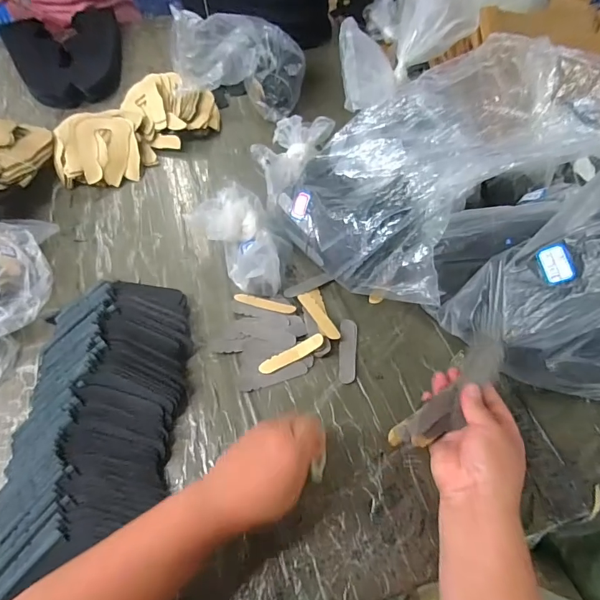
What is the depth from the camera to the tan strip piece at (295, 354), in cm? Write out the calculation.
Edges: (259, 372), (324, 338)
Actual span across the view ≈ 8.9 cm
Apparent span = √((324 − 259)² + (372 − 338)²) = 73 px
Focal length ≈ 400 px
Distance from the camera = focal length × actual span ÷ apparent span = 400 × 8.9 ÷ 73 = 48.8 cm
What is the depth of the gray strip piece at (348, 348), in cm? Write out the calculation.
Edges: (349, 319), (346, 384)
Actual span across the view ≈ 8.0 cm
Apparent span = √((349 − 346)² + (384 − 319)²) = 65 px
Distance from the camera = focal length × actual span ÷ apparent span = 400 × 8.0 ÷ 65 = 49.2 cm
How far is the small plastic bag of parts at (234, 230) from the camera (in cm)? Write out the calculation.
Edges: (205, 199), (278, 292)
Actual span across the view ≈ 16.1 cm
Apparent span = √((278 − 205)² + (292 − 199)²) = 118 px
Distance from the camera = focal length × actual span ÷ apparent span = 400 × 16.1 ÷ 118 = 54.6 cm
